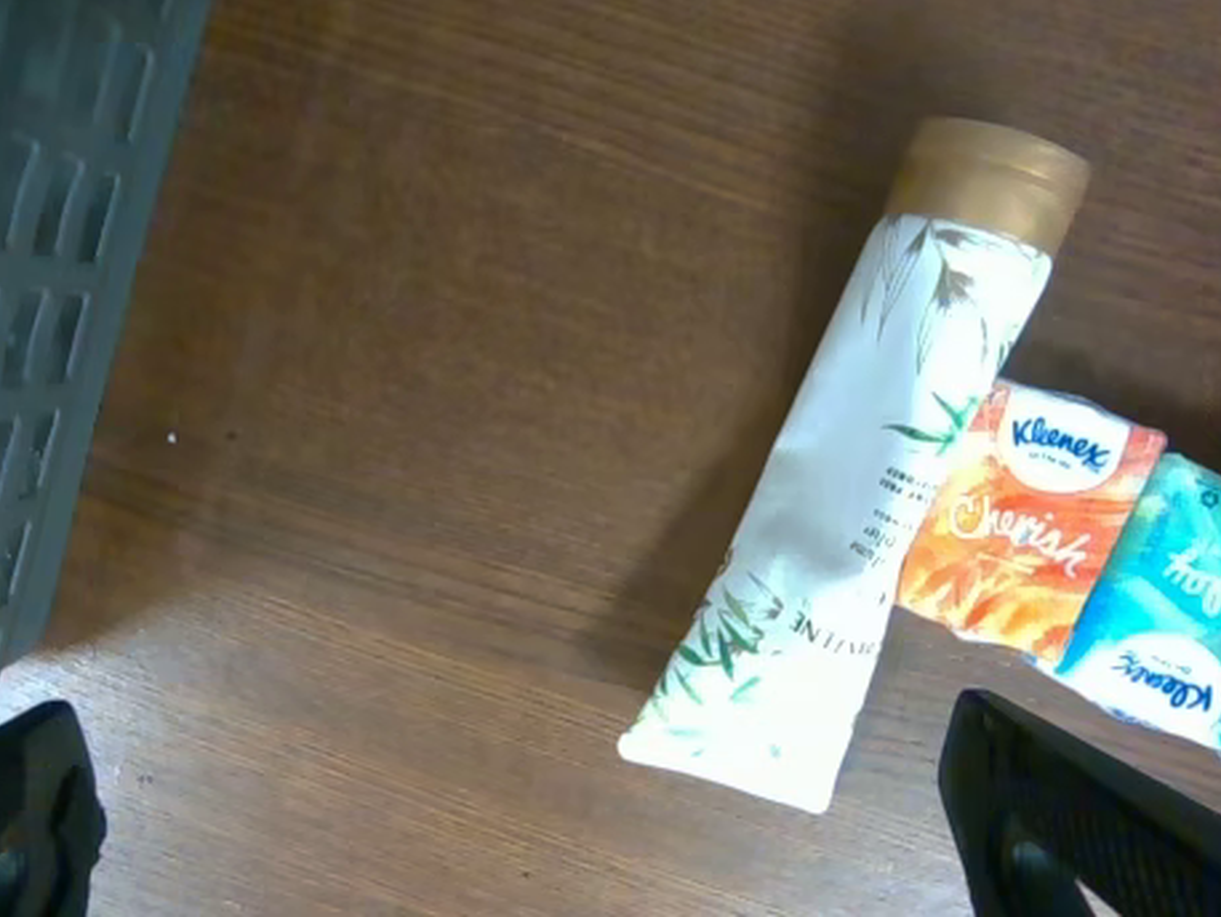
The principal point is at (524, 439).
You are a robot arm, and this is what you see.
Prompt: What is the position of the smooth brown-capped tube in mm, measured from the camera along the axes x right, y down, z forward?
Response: (126, -69, 231)

